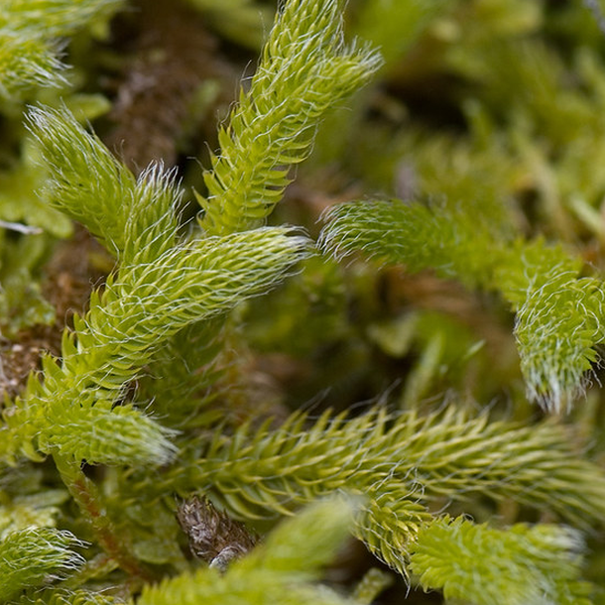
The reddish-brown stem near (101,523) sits 15 centimeters from the camera.
